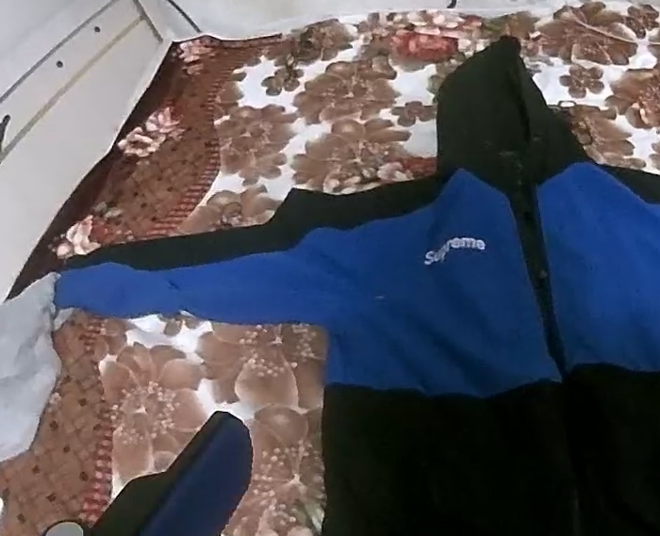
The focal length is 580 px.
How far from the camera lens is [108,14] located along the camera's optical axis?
1.223 m

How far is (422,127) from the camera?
1.004 metres

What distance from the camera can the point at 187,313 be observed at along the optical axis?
82.1 centimetres

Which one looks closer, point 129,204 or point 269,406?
point 269,406

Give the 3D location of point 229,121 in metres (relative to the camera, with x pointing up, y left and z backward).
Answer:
(0.287, 0.212, -1.136)

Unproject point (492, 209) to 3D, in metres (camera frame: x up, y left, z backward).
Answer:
(0.082, -0.226, -0.783)

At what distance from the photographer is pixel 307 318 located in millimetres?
754

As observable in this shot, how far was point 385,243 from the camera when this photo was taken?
2.626ft

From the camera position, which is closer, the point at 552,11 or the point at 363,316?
the point at 363,316

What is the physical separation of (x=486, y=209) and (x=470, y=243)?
6.3cm

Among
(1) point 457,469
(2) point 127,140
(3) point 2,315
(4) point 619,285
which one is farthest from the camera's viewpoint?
(2) point 127,140

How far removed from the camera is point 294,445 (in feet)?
2.075

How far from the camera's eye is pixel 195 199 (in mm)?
1002

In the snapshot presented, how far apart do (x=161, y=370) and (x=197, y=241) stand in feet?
0.789

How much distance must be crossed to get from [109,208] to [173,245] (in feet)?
0.657

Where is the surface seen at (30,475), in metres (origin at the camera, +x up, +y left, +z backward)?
(-0.265, 0.416, -0.663)

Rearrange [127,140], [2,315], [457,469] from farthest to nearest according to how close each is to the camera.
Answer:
[127,140], [2,315], [457,469]

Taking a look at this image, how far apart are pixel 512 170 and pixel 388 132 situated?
0.267 metres

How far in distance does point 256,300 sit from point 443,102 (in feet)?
1.554

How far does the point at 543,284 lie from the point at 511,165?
224mm

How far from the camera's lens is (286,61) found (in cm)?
121.5

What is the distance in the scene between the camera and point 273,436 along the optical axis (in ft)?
2.133

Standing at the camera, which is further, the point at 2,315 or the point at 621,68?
the point at 621,68
